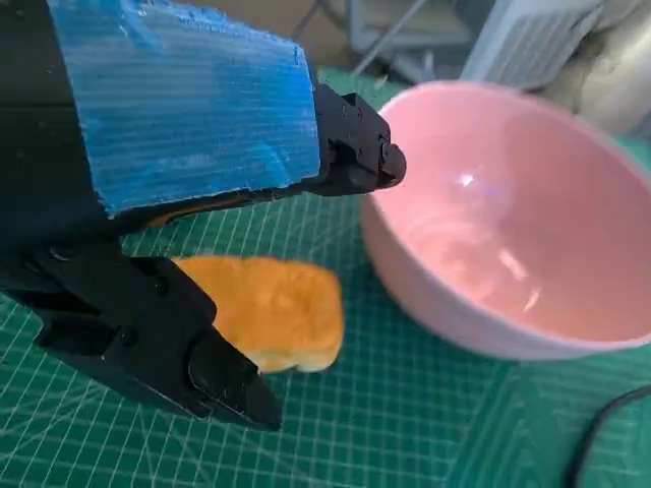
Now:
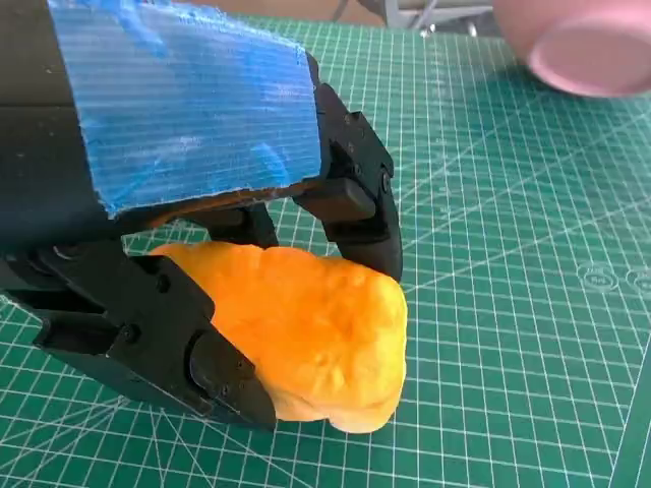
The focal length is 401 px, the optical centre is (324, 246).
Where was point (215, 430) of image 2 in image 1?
hidden
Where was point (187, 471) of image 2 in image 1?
[166, 434]
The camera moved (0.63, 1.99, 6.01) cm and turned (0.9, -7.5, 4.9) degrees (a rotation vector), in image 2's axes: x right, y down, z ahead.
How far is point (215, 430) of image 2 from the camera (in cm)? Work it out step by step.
Same point in image 1: hidden, so can't triangulate
Estimated depth ≈ 15.9 cm
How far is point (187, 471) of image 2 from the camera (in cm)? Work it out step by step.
Same point in image 1: (166, 434)
Lens distortion: small
Corrected for the turn = (166, 434) rotated by (-0.9, 7.5, -4.9) degrees = (239, 444)
Parallax in x = 239 - 187 = 52 px
Pixels from centre = 239 - 324 = -85 px
Depth = (focal length * move right - pixels from centre * move ahead) / parallax = (401 * 0.63 - (-85) * 6.01) / 52 = (252.63 - (-510.85)) / 52 = 763.48 / 52 = 14.7 cm
